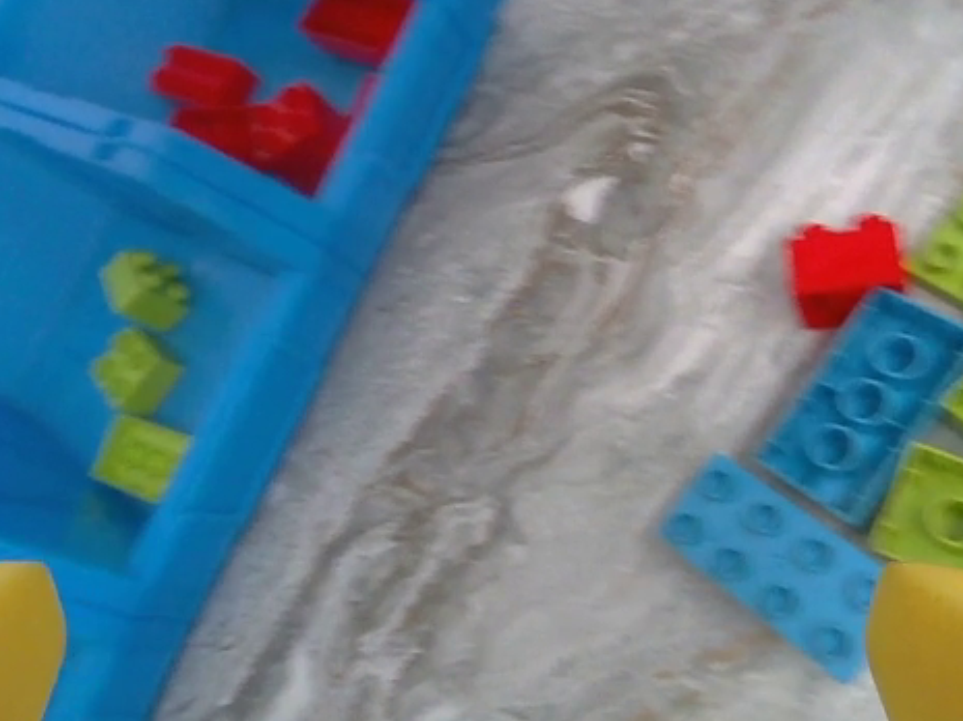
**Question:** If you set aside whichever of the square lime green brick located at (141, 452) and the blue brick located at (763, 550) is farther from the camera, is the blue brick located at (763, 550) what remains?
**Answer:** yes

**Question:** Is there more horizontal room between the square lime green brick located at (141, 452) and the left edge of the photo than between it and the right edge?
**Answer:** no

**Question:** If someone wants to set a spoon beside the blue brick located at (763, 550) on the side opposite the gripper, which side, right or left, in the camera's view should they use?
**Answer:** right

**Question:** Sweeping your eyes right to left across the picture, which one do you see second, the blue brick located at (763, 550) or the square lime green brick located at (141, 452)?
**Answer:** the square lime green brick

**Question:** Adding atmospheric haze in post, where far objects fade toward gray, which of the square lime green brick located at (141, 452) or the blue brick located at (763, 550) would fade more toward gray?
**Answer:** the square lime green brick

